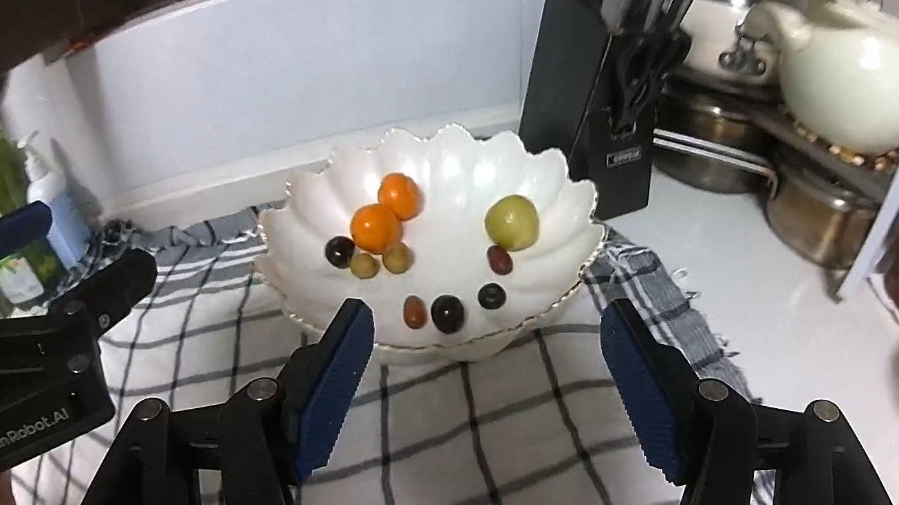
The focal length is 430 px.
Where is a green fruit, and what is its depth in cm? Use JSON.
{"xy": [512, 224], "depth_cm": 35.7}
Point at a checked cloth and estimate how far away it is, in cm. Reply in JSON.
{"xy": [468, 445], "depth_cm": 23.3}
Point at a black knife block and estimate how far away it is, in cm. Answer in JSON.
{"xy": [594, 101], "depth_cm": 35.5}
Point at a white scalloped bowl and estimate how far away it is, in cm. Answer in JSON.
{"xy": [549, 185], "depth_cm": 39.5}
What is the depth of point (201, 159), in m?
0.42
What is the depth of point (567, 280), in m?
0.29
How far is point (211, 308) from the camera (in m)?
0.32
